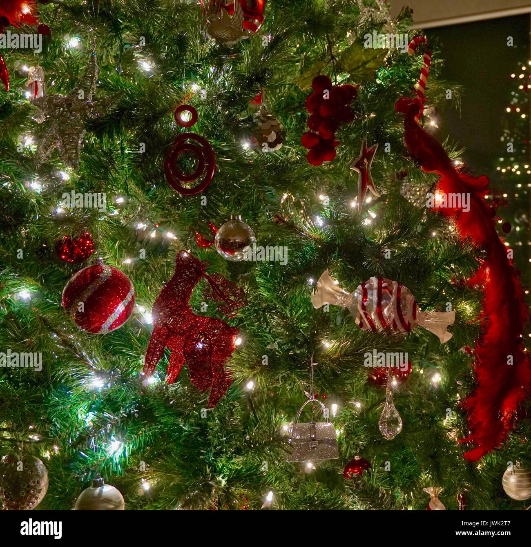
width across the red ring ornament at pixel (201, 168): 6.0 centimeters.
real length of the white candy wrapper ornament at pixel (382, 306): 16.2 centimeters.
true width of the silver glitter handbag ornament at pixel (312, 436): 5.6 centimeters.
